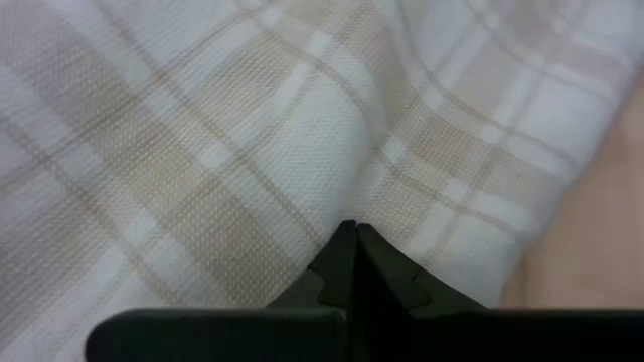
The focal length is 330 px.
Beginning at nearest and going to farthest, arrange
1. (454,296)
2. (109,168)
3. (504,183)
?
(454,296)
(109,168)
(504,183)

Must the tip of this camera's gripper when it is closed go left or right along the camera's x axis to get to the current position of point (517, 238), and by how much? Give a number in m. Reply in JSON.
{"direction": "right", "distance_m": 0.057}

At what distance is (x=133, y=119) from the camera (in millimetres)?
96

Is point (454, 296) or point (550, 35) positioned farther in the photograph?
point (550, 35)

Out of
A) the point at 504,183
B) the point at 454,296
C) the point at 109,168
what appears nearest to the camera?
the point at 454,296

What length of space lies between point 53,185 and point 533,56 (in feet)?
0.560

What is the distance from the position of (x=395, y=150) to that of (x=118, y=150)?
8.8 centimetres

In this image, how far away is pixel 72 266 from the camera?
0.087m

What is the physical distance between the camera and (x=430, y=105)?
121 mm

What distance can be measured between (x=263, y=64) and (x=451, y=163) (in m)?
0.074

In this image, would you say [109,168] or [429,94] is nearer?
[109,168]

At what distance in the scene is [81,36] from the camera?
0.090 meters

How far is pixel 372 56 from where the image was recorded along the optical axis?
0.109 metres

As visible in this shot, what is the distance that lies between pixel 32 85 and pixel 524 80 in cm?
16.1

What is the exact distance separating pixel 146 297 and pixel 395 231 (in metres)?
0.076

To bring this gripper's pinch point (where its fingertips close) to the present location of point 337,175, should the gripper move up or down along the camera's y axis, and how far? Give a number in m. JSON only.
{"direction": "up", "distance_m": 0.022}

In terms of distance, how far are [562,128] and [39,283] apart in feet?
0.574

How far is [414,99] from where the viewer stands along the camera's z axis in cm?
12.0

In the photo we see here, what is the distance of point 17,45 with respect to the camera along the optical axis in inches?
3.33

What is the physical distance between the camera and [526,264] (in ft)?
0.394

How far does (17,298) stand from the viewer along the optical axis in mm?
83

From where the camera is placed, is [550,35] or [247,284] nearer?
[247,284]

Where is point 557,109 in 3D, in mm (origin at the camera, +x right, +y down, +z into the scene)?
(89, -29, 123)

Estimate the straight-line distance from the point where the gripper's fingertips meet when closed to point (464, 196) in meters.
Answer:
0.042

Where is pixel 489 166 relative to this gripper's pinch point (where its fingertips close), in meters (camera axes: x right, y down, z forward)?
(0.050, -0.026, 0.008)

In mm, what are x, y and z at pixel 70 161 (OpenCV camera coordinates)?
(-71, -6, 90)

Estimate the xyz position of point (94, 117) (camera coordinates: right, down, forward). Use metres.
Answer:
(-0.066, -0.019, 0.092)
